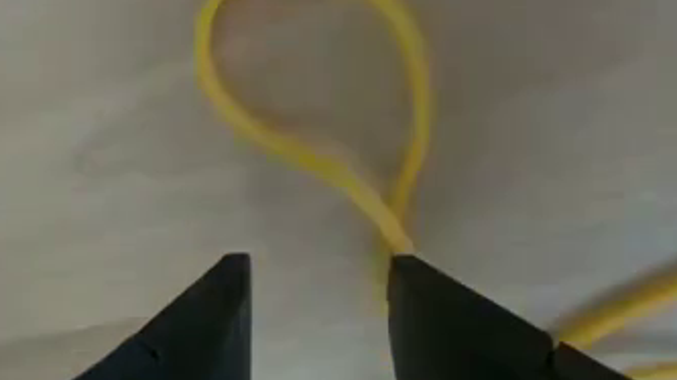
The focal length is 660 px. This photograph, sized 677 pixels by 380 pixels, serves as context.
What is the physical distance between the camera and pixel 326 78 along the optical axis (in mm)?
101

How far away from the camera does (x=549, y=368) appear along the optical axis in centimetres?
7.2

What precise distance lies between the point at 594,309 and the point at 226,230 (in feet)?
0.208

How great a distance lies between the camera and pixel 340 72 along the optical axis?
101 mm

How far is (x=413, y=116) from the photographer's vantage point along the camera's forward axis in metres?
0.103

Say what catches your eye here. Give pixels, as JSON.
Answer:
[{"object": "yellow rubber band", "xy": [299, 82]}]

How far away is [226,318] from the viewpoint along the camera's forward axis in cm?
8.0

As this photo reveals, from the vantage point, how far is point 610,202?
108 mm

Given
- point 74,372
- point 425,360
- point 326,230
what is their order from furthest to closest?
point 74,372 > point 326,230 > point 425,360

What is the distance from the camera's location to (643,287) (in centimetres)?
11.5

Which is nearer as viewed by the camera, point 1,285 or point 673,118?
point 673,118

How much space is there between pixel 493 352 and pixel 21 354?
0.345ft

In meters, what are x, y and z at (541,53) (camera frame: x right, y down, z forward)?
(0.028, -0.019, 0.098)

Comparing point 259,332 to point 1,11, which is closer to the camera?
point 1,11

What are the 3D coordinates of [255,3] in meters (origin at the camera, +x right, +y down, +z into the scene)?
(-0.013, -0.028, 0.096)

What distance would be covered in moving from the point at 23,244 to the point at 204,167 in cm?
4.2

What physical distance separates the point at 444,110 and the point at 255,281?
4.6cm

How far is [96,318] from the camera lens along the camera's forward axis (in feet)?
0.419
